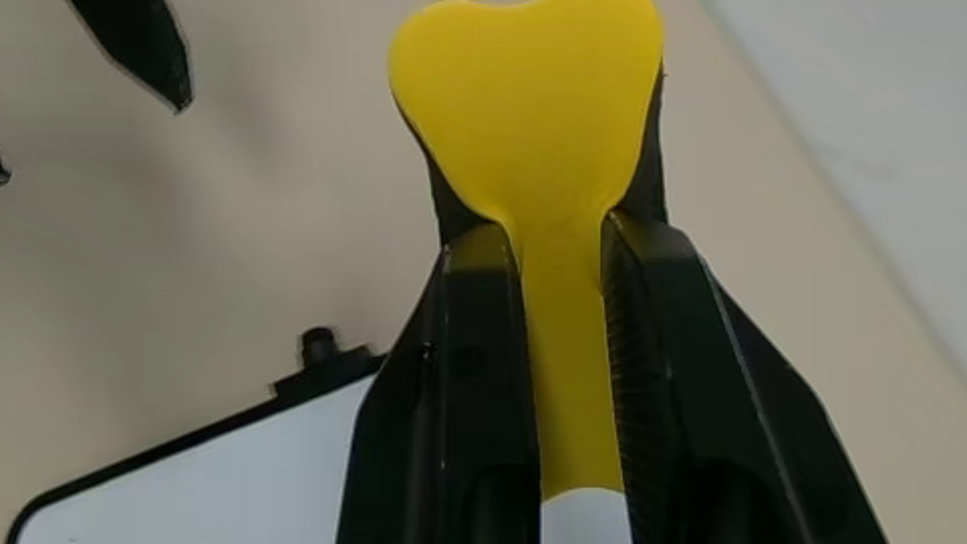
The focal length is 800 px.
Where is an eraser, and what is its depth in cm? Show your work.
Pixel: (528, 93)
Opposite edges: (517, 2), (602, 489)
Size in pixels = √((602 − 517)² + (489 − 2)²) = 494 px
Actual size ≈ 6.0 cm
Depth = focal length × actual size ÷ size in pixels = 800 × 6.0 ÷ 494 = 9.7 cm
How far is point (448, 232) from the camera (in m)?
0.103
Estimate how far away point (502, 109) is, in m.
0.100
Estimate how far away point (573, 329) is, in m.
0.098
